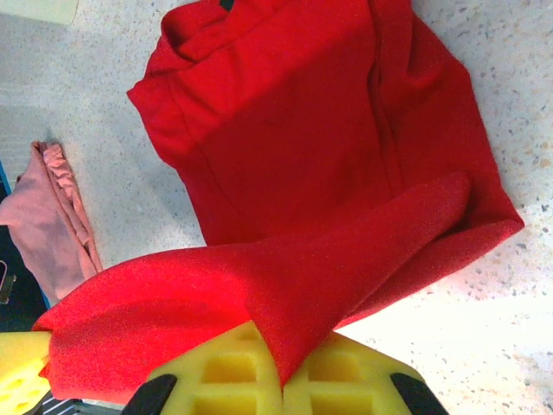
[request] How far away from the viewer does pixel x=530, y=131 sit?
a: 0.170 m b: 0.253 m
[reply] a
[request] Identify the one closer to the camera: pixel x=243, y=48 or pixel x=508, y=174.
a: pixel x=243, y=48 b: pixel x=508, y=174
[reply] b
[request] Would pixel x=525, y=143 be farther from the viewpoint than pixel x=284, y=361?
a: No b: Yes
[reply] b
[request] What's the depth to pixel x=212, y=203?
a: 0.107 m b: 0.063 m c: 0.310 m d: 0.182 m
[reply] c
